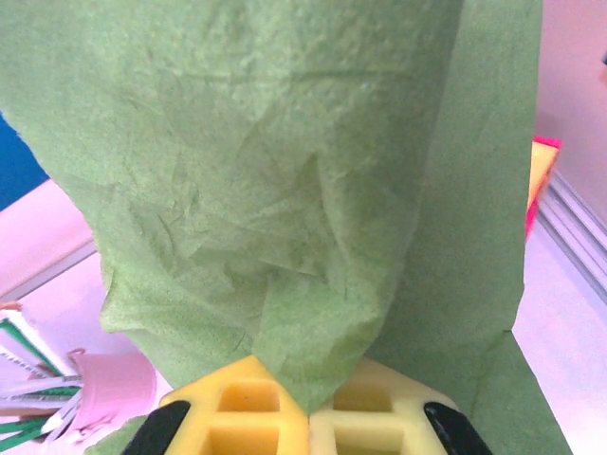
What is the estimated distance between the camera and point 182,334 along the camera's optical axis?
0.324ft

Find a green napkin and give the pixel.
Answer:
[285,190]

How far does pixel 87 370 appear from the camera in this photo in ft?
1.367

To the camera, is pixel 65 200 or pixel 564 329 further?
pixel 65 200

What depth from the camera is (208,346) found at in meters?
0.098

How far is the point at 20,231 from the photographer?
0.563 meters

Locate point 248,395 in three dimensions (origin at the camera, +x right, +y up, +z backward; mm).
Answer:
(-10, -33, -72)

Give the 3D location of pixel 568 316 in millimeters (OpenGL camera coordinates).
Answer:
(264, -88, -365)

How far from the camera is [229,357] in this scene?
3.82 inches

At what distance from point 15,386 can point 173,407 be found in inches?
19.09

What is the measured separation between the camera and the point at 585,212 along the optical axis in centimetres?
40.8

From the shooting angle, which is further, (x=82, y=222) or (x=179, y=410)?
(x=82, y=222)

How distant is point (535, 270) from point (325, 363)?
1.318 ft

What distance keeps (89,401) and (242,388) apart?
1.395 ft

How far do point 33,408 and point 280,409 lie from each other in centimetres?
49.0

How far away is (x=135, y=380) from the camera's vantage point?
467mm

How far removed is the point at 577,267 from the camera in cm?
38.4

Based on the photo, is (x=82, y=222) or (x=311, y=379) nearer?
(x=311, y=379)
